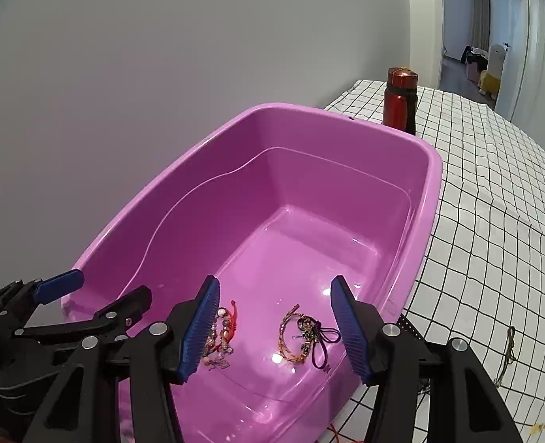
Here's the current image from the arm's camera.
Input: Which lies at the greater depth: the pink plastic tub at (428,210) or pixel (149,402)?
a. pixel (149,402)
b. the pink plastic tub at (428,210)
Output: b
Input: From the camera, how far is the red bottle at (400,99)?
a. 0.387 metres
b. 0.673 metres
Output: a
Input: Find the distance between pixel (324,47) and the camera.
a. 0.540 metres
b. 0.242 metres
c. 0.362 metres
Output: a
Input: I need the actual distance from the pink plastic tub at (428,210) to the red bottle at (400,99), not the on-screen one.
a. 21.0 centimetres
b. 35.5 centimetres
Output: b
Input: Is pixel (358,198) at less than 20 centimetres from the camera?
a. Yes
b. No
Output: b
